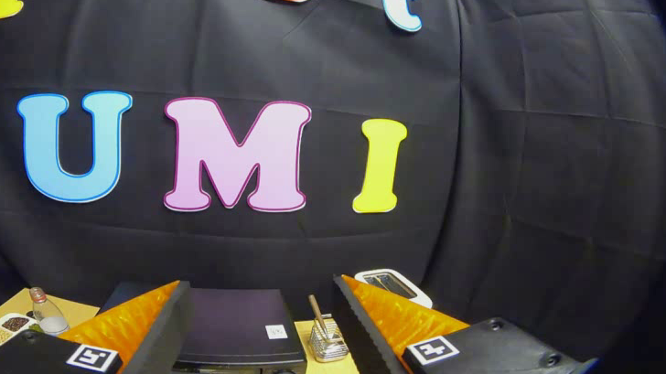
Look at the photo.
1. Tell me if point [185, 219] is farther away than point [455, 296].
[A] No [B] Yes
[A]
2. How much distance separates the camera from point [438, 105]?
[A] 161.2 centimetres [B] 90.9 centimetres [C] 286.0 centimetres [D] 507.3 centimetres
[B]
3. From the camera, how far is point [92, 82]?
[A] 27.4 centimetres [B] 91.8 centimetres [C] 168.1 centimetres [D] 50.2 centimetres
[D]
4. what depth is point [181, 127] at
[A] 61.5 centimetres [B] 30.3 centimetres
[A]
